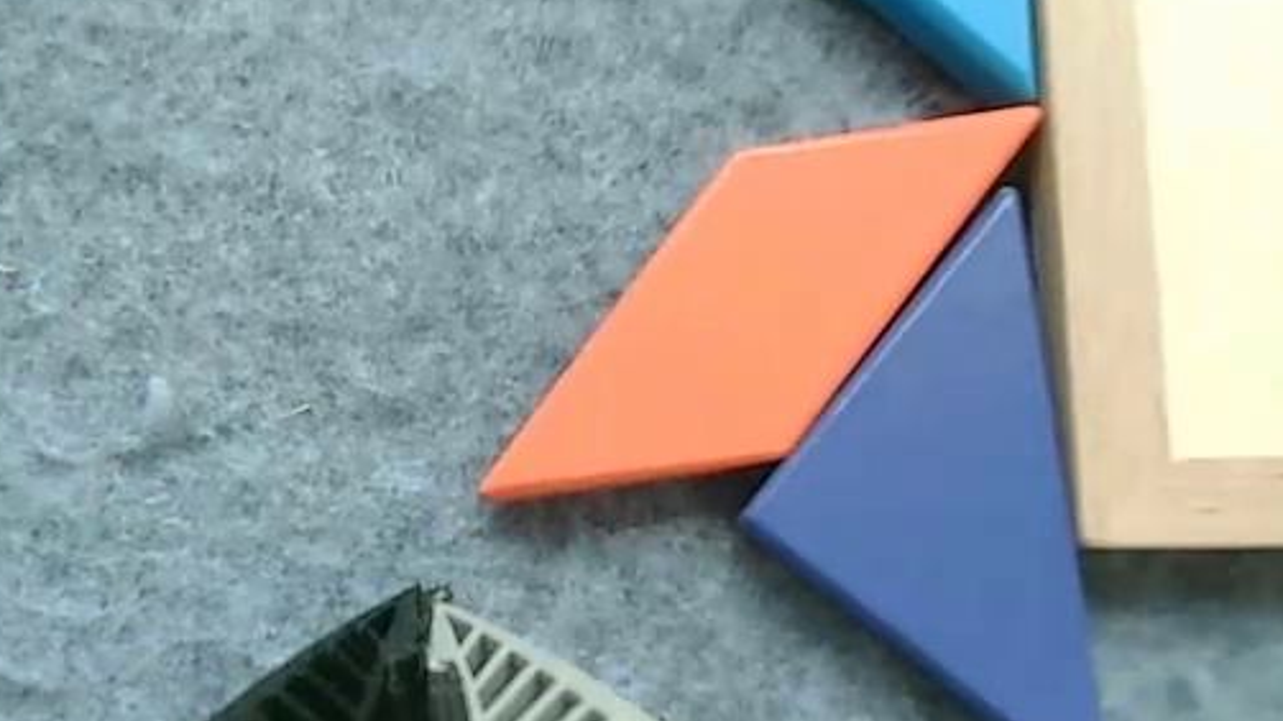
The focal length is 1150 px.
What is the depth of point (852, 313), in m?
0.125
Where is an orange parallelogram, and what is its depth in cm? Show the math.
Position in the image: (762, 308)
Opposite edges: (670, 233), (850, 372)
Apparent size = √((850 - 670)² + (372 - 233)²) = 227 px
True size ≈ 2.5 cm
Depth = focal length · true size / apparent size = 1150 · 2.5 / 227 = 12.7 cm
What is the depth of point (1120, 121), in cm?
12.5
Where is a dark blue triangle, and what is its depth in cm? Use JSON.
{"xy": [954, 494], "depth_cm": 12.2}
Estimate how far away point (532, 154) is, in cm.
14.0
